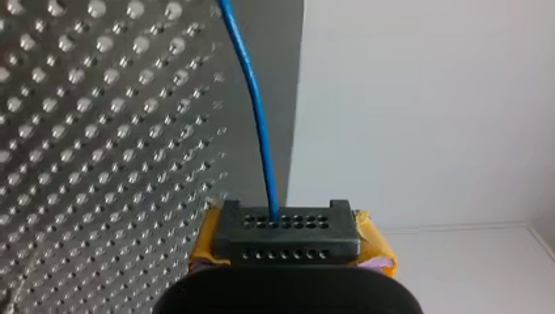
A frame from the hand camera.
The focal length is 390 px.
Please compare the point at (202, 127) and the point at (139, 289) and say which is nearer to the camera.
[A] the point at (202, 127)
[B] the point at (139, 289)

[A] the point at (202, 127)

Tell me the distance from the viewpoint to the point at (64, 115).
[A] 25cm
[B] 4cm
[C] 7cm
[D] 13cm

[A] 25cm

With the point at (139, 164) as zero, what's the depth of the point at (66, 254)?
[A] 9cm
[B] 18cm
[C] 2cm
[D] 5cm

[D] 5cm

